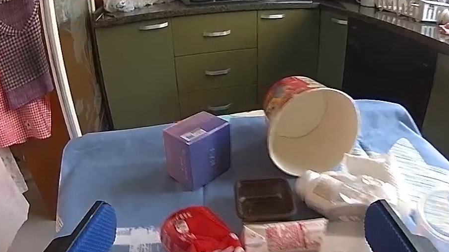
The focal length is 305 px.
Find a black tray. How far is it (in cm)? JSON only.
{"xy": [264, 199], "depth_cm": 39.1}
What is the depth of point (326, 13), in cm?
162.6
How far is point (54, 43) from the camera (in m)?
0.814
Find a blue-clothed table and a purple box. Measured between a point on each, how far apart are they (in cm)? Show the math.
Blue-clothed table: at (119, 162), depth ≈ 46.2 cm
Purple box: at (195, 149), depth ≈ 38.4 cm
Difference across the image ≈ 13.9 cm
Depth difference = 46.2 - 38.4 = 7.8 cm
Total distance = sqrt(difference across the image^2 + depth difference^2) = sqrt(13.9^2 + 7.8^2) = 15.9 cm
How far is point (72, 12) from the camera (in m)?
1.080
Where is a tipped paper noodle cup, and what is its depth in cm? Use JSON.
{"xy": [313, 125], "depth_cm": 47.6}
